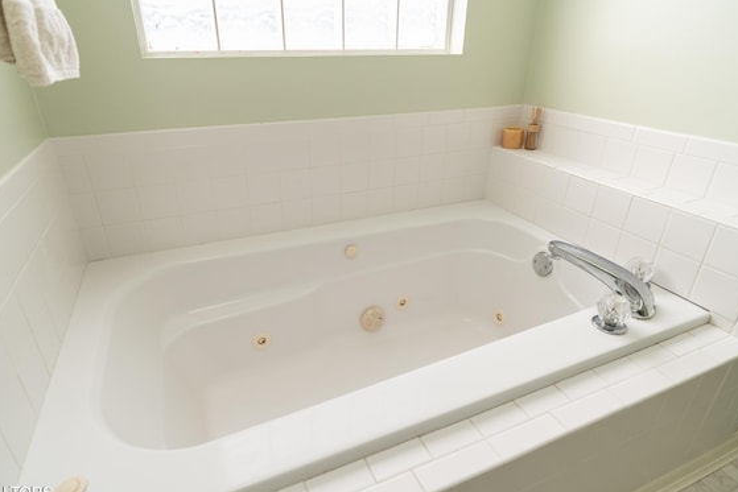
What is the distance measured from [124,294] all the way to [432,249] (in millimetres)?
1298

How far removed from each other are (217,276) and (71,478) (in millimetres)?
890

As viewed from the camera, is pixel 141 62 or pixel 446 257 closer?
pixel 141 62

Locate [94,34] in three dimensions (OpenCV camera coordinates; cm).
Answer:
(-88, -68, 126)

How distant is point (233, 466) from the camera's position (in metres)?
0.79

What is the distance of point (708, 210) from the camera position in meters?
1.31

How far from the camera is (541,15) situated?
1.88 metres

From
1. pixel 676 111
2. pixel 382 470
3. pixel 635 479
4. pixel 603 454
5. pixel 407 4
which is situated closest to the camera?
pixel 382 470

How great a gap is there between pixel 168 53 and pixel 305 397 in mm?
1358

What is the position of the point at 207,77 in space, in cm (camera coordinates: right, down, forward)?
(-58, -61, 142)

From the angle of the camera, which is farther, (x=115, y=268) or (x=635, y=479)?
(x=115, y=268)

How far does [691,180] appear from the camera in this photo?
4.70ft

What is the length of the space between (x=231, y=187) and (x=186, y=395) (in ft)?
2.58

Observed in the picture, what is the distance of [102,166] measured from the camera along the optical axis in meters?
1.39

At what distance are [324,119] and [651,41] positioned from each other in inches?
48.6

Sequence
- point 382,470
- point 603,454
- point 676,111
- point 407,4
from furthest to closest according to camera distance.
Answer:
point 407,4 > point 676,111 > point 603,454 > point 382,470

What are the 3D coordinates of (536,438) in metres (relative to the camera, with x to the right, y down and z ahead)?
(0.36, 0.41, 0.89)

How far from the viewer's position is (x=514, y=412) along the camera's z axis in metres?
0.96

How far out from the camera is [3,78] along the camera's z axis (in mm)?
993

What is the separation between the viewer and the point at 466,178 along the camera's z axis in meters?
2.09

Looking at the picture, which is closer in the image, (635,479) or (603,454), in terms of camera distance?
(603,454)

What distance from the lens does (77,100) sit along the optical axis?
1308 millimetres

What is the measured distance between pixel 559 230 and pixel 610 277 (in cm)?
56
